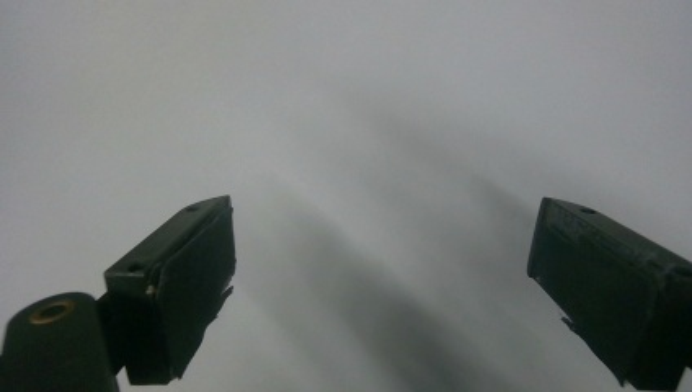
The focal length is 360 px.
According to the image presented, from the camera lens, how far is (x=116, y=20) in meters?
0.223

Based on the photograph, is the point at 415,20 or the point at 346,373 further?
the point at 415,20

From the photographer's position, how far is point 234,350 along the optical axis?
0.141 meters

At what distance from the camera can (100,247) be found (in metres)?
0.167

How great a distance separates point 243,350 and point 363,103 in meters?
0.121

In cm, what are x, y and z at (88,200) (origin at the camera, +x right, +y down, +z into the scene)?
(-12.9, 0.2, 17.7)

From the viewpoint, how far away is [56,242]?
17.2 cm

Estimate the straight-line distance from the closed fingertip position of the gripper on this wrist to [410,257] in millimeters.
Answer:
40

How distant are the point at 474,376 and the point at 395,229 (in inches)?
2.38

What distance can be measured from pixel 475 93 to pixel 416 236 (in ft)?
0.244

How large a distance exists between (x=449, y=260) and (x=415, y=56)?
104 mm

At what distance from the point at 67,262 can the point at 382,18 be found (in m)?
0.200

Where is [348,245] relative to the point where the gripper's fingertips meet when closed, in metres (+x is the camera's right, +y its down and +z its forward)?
(-0.008, 0.014, 0.037)

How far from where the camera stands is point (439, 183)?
15.3 centimetres

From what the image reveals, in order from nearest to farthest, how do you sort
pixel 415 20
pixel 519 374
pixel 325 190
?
pixel 519 374
pixel 325 190
pixel 415 20

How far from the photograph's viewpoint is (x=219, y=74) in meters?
0.192

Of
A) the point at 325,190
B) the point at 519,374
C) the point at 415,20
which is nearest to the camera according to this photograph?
the point at 519,374

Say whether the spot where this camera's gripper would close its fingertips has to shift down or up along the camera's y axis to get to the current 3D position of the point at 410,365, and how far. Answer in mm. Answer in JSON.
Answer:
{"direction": "down", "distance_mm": 56}

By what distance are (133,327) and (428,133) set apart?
0.445 ft

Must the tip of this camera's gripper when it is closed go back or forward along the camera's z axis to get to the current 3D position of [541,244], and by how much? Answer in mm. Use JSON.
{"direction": "back", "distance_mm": 21}

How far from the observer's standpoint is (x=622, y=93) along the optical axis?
0.155 m

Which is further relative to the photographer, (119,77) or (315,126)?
(119,77)

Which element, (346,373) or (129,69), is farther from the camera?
(129,69)

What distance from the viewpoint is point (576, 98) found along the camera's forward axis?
0.517 ft

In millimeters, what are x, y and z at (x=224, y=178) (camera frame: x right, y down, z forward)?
(-58, -8, 169)

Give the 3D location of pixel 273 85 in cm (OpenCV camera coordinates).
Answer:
(-3.7, -5.7, 18.4)

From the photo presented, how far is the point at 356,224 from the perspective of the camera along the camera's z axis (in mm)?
152
